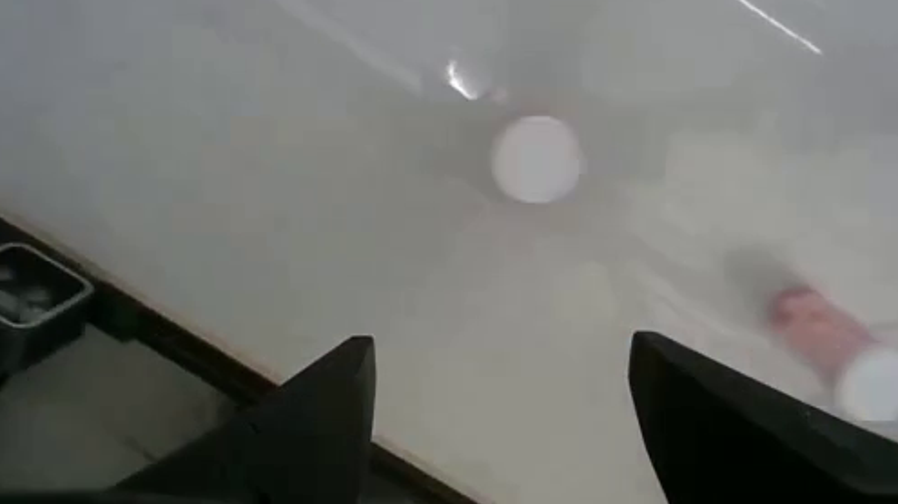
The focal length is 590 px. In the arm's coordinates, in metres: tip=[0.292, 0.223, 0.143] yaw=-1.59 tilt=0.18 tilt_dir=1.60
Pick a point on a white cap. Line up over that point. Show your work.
White cap: at (880, 388)
Going straight down, the gripper lands at: (551, 188)
Gap right in the picture: about 0.112 m
Gap up in the picture: about -0.049 m
Picture right, in the arm's axes = (cos(yaw), sin(yaw)) = (cos(-1.59), sin(-1.59)) = (-0.019, -1.000)
Picture up, in the arm's axes = (-sin(yaw), cos(yaw)) = (1.000, -0.019)
Move = gap right * picture right + gap up * picture up = 0.112 * (-0.019, -1.000) + (-0.049) * (1.000, -0.019) = (-0.051, -0.111) m
Target = tip + move = (0.292, 0.223) + (-0.051, -0.111) = (0.241, 0.112) m
Length of the move = sqrt((-0.051)^2 + (-0.111)^2) = 0.122 m
Lined up before moving (within 0.02 m)? 0.122 >= 0.02, so no
